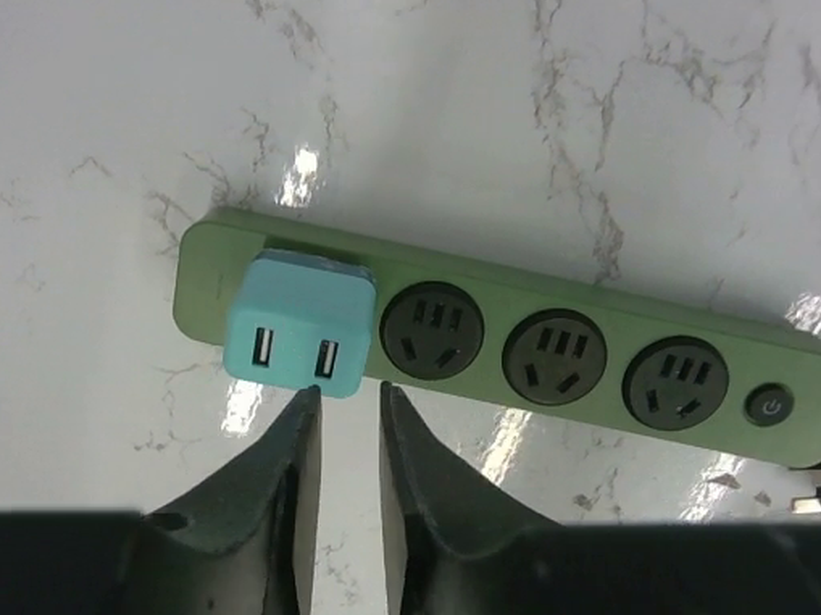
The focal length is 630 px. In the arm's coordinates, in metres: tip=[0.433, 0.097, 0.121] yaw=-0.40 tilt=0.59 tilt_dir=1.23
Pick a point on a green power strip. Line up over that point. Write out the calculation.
Green power strip: pixel (616, 320)
Going straight down, the gripper lands at: (354, 359)
Offset right in the image ≈ 0.089 m
Offset up in the image ≈ -0.003 m
Image right, in the arm's axes = (cos(yaw), sin(yaw)) = (cos(-0.40), sin(-0.40)) = (0.921, -0.389)
Image up, in the arm's axes = (-sin(yaw), cos(yaw)) = (0.389, 0.921)
Move = offset right × image right + offset up × image up = 0.089 × (0.921, -0.389) + (-0.003) × (0.389, 0.921) = (0.081, -0.037) m
New position = tip + move = (0.433, 0.097) + (0.081, -0.037) = (0.514, 0.060) m
Length of the move = √(0.081² + (-0.037)²) = 0.089 m
Lined up before the move (within 0.02 m)? 0.089 ≥ 0.02, so no
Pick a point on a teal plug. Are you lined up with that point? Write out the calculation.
Teal plug: pixel (300, 325)
Going straight down, the gripper lands at: (354, 359)
Offset right in the image ≈ -0.015 m
Offset up in the image ≈ 0.010 m
Image right, in the arm's axes = (cos(yaw), sin(yaw)) = (cos(-0.40), sin(-0.40)) = (0.921, -0.389)
Image up, in the arm's axes = (-sin(yaw), cos(yaw)) = (0.389, 0.921)
Move = offset right × image right + offset up × image up = -0.015 × (0.921, -0.389) + 0.010 × (0.389, 0.921) = (-0.010, 0.015) m
New position = tip + move = (0.433, 0.097) + (-0.010, 0.015) = (0.423, 0.112) m
Length of the move = √((-0.010)² + 0.015²) = 0.018 m
Lined up (within 0.02 m)? 0.018 < 0.02, so yes
